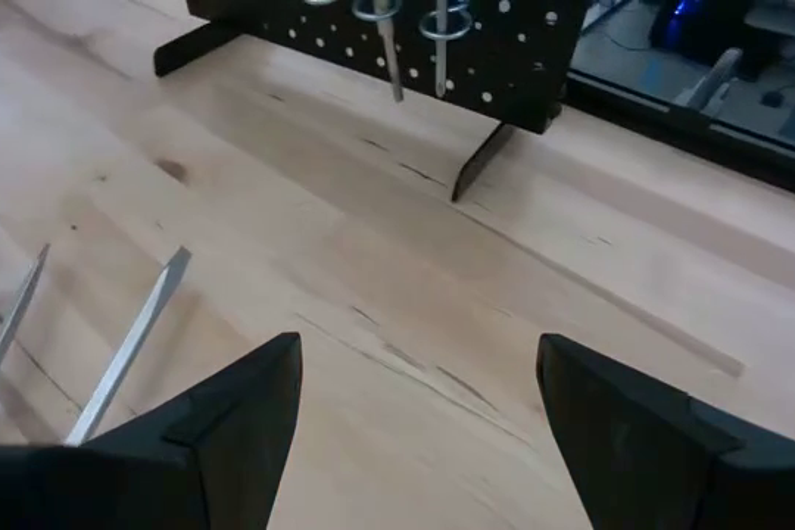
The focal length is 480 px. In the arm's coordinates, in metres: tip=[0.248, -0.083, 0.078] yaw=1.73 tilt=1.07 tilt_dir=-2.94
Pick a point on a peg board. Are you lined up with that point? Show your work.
Peg board: pixel (511, 56)
Going straight down, the gripper lands at: (424, 473)
Error right in the picture ≈ 0.059 m
Error up in the picture ≈ 0.197 m
Picture right, in the arm's axes = (cos(yaw), sin(yaw)) = (cos(1.73), sin(1.73)) = (-0.159, 0.987)
Picture up, in the arm's axes = (-sin(yaw), cos(yaw)) = (-0.987, -0.159)
Move = error right × picture right + error up × picture up = 0.059 × (-0.159, 0.987) + 0.197 × (-0.987, -0.159) = (-0.204, 0.027) m
Goal = tip + move = (0.248, -0.083) + (-0.204, 0.027) = (0.044, -0.056) m
Length of the move = √((-0.204)² + 0.027²) = 0.206 m
Lined up (within 0.02 m)? 0.206 ≥ 0.02, so no
